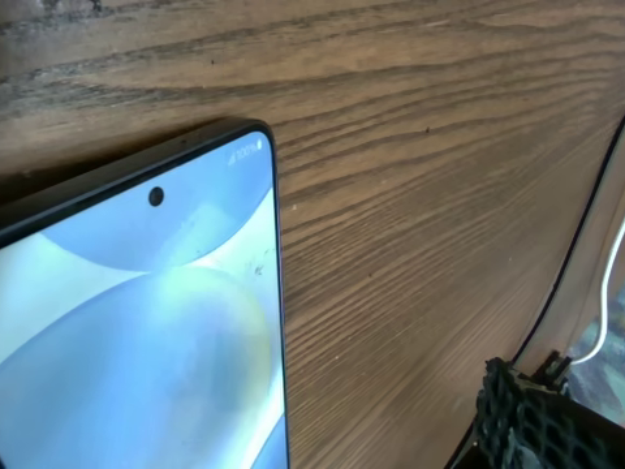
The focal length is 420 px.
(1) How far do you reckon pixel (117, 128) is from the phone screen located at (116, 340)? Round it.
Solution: My estimate is 4 cm.
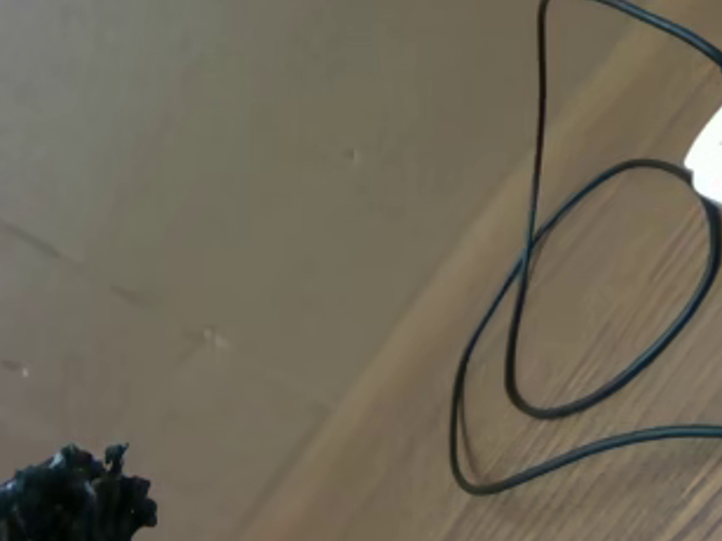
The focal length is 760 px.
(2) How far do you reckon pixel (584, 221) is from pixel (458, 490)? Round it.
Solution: My estimate is 18 cm.
